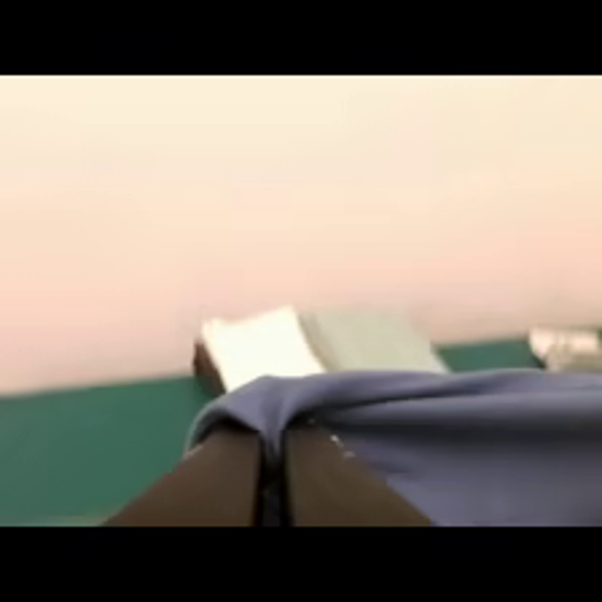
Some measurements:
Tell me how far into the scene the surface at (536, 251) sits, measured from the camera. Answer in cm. 73.5 centimeters
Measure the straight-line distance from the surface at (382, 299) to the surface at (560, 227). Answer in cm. 21.7 centimeters
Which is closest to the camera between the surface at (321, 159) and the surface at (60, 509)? The surface at (60, 509)
